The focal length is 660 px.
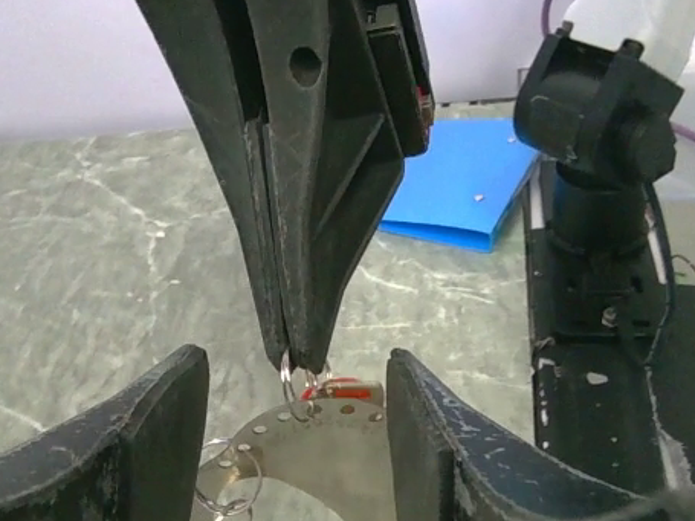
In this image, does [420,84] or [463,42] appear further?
[463,42]

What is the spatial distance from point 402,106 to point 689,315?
0.31 m

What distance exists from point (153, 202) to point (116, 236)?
54mm

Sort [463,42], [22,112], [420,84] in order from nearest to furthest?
[420,84] < [463,42] < [22,112]

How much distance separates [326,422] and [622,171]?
11.39 inches

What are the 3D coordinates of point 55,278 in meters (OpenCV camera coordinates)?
(-0.259, 0.016, 0.573)

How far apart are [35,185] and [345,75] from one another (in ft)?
2.04

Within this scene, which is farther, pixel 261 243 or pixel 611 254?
pixel 611 254

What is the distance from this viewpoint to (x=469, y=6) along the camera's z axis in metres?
0.68

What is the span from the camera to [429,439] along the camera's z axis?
91mm

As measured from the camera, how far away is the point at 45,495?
2.60 inches

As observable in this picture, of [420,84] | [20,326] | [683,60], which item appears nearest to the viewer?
[420,84]

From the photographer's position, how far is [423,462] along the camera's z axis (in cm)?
9.4

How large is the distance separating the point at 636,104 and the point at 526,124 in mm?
65

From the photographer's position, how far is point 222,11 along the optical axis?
0.16m

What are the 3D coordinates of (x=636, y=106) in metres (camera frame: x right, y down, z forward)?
(0.163, -0.087, 0.380)

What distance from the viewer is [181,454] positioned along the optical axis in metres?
0.12

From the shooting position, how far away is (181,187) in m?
0.66

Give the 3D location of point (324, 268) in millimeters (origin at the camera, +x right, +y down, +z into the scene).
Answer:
(-7, 2, 185)

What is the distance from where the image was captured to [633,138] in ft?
1.25

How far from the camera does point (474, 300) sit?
0.47m

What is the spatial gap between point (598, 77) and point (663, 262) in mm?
144

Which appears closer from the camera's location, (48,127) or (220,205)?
(220,205)
